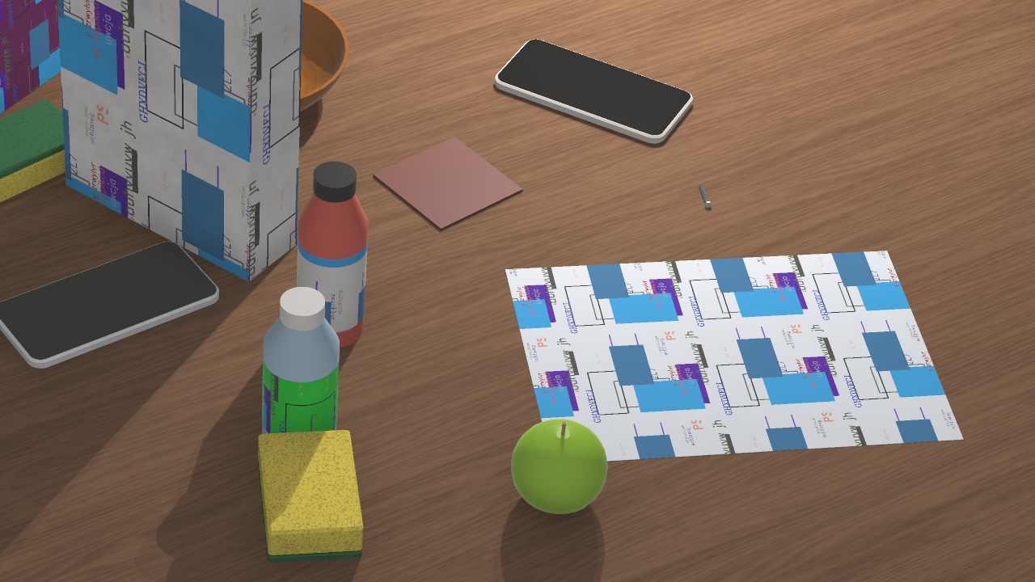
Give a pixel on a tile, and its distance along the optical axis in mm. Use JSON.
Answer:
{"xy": [447, 183], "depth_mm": 2124}

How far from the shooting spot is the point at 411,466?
188.5cm

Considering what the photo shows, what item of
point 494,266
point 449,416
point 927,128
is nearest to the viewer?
point 449,416

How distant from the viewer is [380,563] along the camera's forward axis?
5.951 ft

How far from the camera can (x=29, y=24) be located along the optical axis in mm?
2137

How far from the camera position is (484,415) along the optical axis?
193.0 centimetres

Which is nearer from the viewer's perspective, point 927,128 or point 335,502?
point 335,502

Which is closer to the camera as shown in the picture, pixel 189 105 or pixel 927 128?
pixel 189 105

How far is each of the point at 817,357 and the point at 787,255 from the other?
11.6 cm

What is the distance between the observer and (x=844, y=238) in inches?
83.10

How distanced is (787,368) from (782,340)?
3.0cm

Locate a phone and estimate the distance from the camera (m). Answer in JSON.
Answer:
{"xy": [105, 304], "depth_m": 1.979}

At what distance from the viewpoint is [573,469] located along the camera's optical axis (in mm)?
1822

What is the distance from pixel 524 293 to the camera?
2.033 metres

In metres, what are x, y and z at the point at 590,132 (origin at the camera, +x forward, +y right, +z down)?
(2.191, 0.058, -0.127)

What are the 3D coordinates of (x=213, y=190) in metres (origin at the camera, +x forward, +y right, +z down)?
(1.989, -0.221, -0.073)

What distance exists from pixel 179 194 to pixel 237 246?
2.31 inches

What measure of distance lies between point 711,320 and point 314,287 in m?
0.301

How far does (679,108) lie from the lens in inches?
86.99
